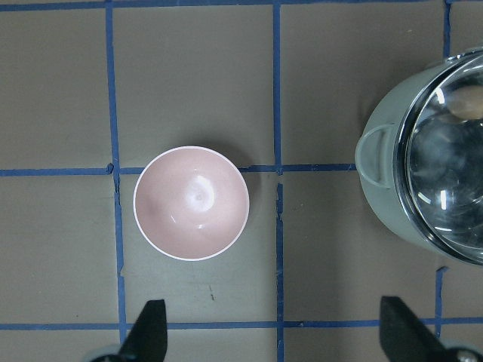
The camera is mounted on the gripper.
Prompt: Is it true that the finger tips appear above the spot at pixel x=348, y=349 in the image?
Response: yep

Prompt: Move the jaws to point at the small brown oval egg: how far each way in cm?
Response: 26.4 cm right; 12.9 cm up

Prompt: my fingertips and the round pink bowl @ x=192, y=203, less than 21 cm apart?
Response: nope

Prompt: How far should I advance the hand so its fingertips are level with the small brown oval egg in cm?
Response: about 28.7 cm

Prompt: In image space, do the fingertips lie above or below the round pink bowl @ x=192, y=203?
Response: below

